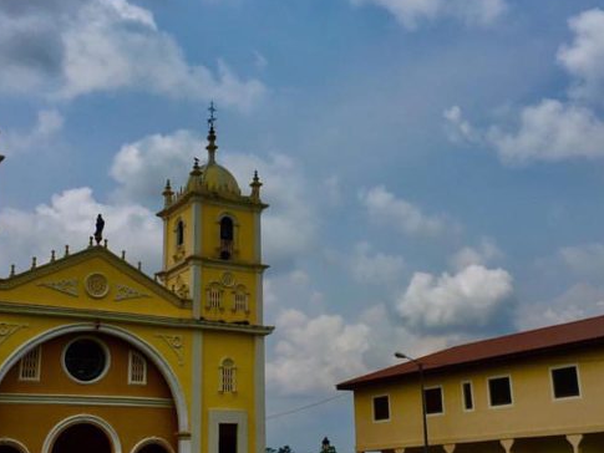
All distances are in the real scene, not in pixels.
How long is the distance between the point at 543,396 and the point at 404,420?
700 cm

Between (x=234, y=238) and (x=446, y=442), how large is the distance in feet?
37.6

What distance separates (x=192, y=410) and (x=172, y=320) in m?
3.31

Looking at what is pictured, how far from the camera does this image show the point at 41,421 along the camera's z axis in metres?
27.3

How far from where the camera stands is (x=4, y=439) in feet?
86.8

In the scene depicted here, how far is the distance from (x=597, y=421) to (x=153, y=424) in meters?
15.2

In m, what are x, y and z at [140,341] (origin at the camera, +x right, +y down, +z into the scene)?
(-5.75, 4.10, 29.19)

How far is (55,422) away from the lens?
27465mm

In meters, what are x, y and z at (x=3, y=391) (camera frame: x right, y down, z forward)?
(-9.71, 5.37, 26.82)

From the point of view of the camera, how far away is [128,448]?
28.6 m

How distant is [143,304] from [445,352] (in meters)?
13.0

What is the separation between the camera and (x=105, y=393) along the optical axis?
94.3 ft

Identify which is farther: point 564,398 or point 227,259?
point 227,259

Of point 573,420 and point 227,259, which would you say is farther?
point 227,259

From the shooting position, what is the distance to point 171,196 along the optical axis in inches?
1374

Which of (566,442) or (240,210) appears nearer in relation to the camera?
(566,442)

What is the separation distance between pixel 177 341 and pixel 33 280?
5.57 meters

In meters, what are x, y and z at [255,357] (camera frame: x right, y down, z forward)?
(-1.78, 5.09, 31.68)

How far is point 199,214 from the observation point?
3240 centimetres

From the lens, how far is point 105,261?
29518 mm

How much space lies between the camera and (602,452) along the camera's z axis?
86.3 ft
